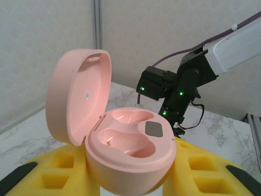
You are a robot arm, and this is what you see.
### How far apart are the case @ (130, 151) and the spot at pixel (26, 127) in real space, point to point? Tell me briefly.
Around 54.2 cm, point to point.

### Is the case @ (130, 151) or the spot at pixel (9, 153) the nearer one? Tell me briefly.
Should be the case @ (130, 151).

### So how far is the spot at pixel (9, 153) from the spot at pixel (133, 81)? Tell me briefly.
Estimated: 57.9 cm.

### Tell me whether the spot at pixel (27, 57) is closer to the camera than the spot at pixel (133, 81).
Yes

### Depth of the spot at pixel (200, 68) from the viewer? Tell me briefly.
Looks like 29.8 cm.

